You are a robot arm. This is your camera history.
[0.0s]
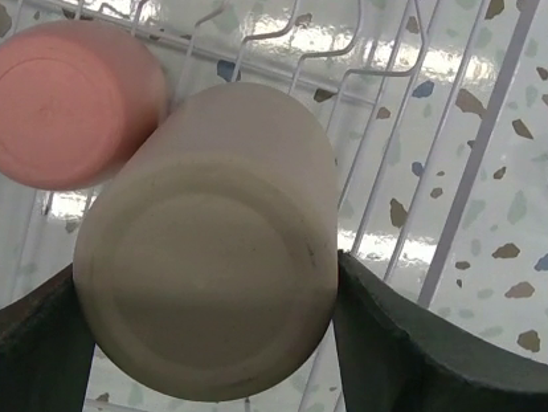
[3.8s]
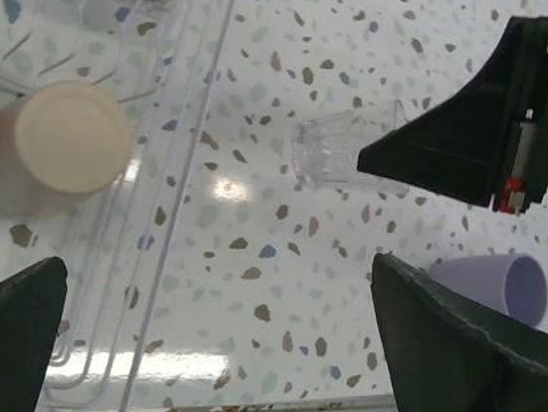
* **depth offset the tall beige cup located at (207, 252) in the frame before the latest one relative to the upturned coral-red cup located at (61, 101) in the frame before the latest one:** -5 centimetres
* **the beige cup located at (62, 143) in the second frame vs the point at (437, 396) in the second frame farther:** The beige cup located at (62, 143) in the second frame
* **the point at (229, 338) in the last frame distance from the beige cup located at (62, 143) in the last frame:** 27 centimetres
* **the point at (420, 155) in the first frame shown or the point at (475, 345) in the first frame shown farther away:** The point at (420, 155) in the first frame shown
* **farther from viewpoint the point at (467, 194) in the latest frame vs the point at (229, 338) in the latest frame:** The point at (229, 338) in the latest frame
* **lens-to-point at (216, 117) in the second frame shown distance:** 47 centimetres
